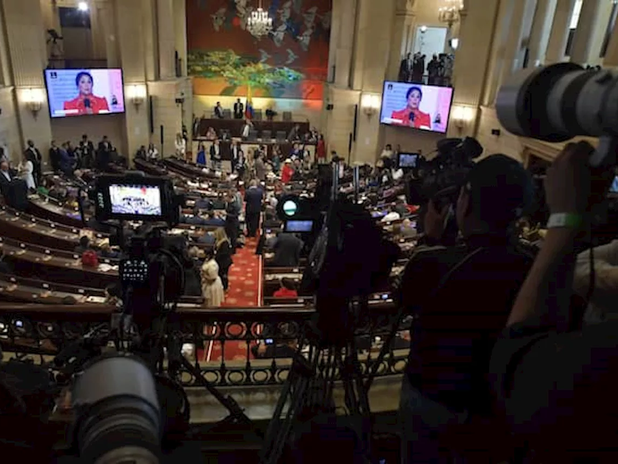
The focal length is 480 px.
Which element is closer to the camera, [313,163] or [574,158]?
[574,158]

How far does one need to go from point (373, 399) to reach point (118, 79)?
52.1 feet

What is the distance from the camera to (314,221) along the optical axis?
279cm

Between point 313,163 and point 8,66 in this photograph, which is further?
point 313,163

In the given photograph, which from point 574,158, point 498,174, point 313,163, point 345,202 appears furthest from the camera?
point 313,163

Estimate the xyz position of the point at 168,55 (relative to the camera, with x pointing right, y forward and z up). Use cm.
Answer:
(-524, 1794, 658)

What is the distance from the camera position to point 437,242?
2.20m

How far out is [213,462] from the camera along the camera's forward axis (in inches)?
110

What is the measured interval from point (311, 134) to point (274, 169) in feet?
16.5

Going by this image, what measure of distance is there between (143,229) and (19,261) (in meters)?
5.97

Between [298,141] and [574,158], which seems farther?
[298,141]

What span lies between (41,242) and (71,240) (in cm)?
65

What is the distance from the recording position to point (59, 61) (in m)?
16.7

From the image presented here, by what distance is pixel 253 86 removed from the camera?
23834 mm

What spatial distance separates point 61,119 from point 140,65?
3.33 meters

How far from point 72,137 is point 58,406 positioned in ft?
56.0

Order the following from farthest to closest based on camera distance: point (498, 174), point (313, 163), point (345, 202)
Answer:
point (313, 163), point (345, 202), point (498, 174)

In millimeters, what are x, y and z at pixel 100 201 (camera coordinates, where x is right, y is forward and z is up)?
(-1299, 2976, 190)

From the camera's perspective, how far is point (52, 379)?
262 centimetres

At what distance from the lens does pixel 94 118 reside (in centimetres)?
1661

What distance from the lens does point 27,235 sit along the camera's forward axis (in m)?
8.78

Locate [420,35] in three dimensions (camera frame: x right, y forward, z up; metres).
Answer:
(5.64, 24.74, 9.95)

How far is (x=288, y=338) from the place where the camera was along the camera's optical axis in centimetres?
318
